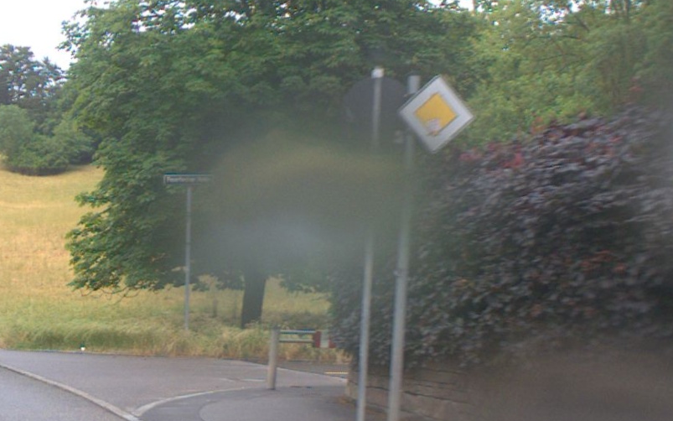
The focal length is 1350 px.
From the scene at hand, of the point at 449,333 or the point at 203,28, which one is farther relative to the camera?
the point at 203,28

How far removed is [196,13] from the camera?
3844 cm

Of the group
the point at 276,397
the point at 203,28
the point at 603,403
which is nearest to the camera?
the point at 603,403

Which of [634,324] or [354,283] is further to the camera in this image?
[354,283]

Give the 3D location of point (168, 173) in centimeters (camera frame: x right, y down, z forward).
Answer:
(-400, -86, 3210)

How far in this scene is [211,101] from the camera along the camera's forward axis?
1263 inches

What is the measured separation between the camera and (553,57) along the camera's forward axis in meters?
75.4

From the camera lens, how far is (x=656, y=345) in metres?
10.9

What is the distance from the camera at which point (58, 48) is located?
36680 millimetres

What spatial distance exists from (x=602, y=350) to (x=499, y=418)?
2426 mm

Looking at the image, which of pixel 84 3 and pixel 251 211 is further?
pixel 84 3

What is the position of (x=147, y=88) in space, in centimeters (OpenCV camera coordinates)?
(-460, -285, 3309)

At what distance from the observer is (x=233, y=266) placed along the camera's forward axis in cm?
3434

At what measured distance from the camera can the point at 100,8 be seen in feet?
125

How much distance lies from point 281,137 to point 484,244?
19.7 metres

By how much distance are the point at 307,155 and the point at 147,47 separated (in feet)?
15.1

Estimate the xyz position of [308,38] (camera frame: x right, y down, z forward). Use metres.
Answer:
(-0.71, -4.08, 34.41)

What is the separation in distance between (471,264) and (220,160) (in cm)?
2000

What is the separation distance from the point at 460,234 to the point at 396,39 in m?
25.1

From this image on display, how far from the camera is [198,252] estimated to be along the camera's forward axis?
35180 mm

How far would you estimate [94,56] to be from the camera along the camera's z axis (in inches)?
1313

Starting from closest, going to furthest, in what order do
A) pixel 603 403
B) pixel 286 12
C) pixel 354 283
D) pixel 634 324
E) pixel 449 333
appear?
pixel 634 324, pixel 603 403, pixel 449 333, pixel 354 283, pixel 286 12

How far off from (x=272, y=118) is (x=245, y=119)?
4.59ft
